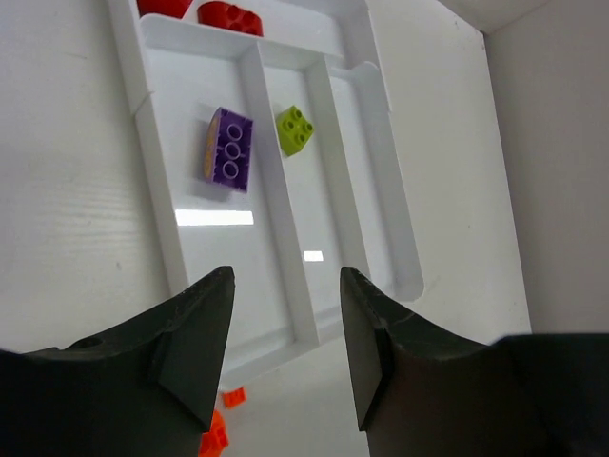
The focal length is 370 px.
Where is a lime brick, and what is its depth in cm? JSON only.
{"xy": [296, 129], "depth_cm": 34.2}
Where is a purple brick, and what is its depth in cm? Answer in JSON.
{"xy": [228, 149], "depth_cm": 29.8}
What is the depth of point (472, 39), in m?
0.696
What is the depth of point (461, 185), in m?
0.577
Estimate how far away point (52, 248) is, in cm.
23.0
